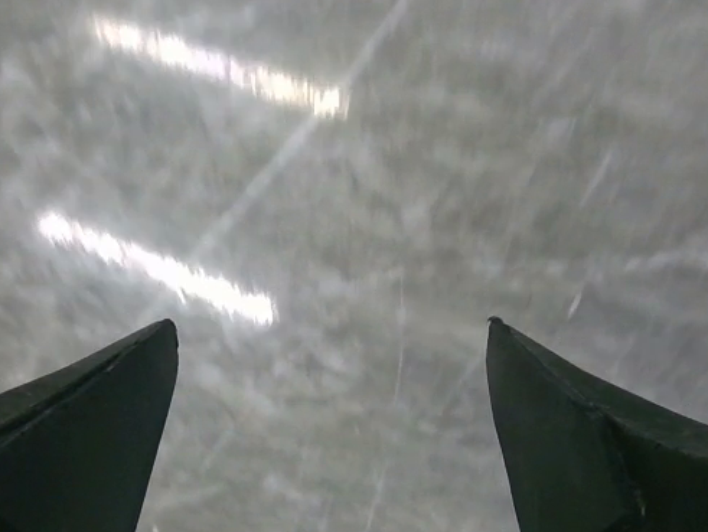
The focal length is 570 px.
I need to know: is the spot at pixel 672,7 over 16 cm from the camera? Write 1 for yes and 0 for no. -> 1
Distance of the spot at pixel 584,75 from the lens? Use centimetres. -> about 26 cm
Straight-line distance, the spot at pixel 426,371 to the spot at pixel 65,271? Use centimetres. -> about 20 cm
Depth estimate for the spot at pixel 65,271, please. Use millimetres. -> about 311 mm
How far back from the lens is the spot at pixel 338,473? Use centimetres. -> about 30 cm
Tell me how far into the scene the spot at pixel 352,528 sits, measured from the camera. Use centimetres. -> about 30 cm
